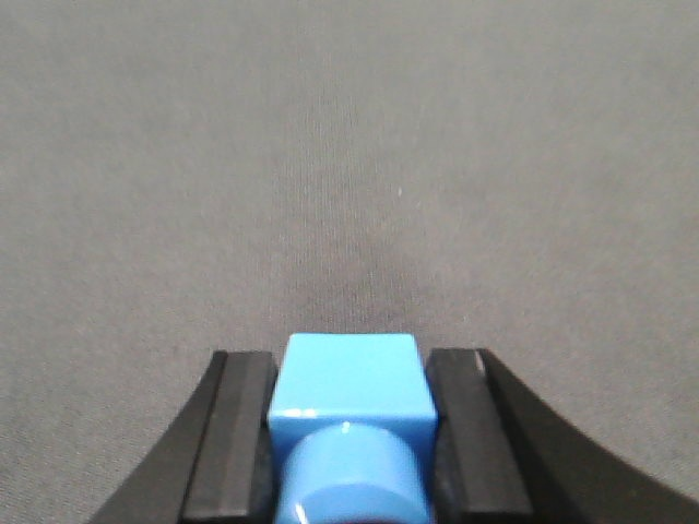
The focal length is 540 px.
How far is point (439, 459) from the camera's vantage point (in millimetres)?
88

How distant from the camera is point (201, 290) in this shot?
34.3cm

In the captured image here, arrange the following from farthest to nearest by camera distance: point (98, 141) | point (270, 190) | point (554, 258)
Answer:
point (98, 141)
point (270, 190)
point (554, 258)

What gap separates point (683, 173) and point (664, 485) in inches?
15.02

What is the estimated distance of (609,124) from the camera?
1.361ft

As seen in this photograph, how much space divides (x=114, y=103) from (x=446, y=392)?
0.42m

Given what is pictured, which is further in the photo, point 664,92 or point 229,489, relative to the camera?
point 664,92

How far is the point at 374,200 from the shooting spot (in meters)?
0.38

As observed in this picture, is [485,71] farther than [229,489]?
Yes

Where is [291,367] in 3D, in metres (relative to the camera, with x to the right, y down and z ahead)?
(-0.011, 0.023, 0.102)

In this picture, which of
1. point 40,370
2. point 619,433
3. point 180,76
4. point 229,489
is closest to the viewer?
point 229,489

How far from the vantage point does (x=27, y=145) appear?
41.0cm

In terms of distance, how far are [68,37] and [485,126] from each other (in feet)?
1.20

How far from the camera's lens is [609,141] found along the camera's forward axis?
40.5cm

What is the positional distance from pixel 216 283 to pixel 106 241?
84 millimetres

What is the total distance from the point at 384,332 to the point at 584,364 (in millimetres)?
116

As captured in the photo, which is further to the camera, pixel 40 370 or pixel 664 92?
pixel 664 92

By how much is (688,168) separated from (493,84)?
0.509 ft

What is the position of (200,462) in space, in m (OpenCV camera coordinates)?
(-0.022, 0.032, 0.080)

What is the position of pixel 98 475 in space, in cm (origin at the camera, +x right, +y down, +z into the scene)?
(-13.0, 12.1, 28.6)

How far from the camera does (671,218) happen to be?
368 mm

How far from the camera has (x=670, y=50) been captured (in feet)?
1.50

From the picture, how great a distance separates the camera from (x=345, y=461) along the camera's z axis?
3.31 inches
